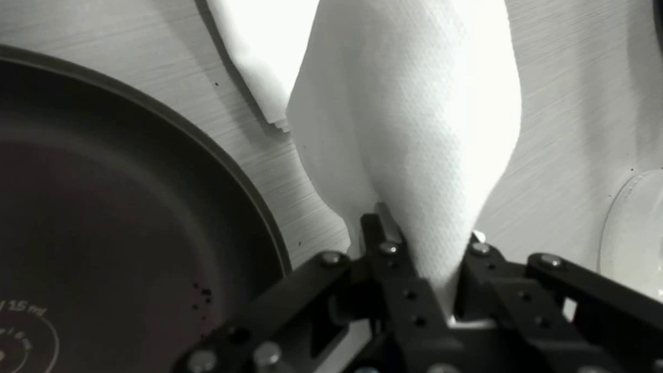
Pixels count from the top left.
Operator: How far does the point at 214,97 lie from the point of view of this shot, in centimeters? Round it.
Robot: It's 27 centimeters away.
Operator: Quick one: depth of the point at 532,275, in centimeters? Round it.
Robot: 12 centimeters from the camera.
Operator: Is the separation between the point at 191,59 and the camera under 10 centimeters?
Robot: no
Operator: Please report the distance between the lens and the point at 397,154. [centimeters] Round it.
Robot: It's 13 centimeters away.
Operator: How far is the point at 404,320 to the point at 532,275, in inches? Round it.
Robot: Around 2 inches.
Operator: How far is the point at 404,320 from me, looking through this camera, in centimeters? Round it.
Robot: About 9 centimeters from the camera.
